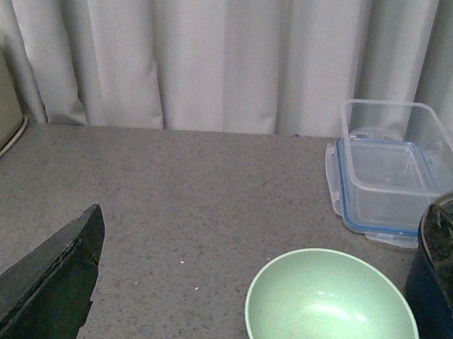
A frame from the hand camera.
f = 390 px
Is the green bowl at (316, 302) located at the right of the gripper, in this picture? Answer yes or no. yes
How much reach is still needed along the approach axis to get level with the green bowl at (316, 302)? about 15.6 centimeters
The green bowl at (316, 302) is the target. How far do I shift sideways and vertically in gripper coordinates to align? right 7.8 centimeters, down 25.3 centimeters
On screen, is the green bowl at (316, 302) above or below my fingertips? below
